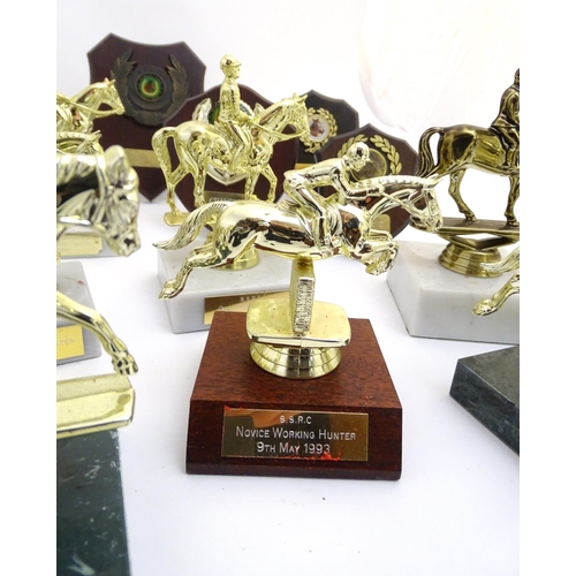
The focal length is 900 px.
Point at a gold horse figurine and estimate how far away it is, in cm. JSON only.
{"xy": [304, 221], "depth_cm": 36.8}
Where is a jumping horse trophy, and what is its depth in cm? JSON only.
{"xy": [298, 332], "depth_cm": 38.2}
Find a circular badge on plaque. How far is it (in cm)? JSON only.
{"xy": [150, 89], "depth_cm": 63.0}
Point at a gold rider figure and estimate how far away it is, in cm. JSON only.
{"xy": [234, 113], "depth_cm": 50.4}
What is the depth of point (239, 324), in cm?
42.2
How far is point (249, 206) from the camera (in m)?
0.37
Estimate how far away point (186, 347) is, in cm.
45.6
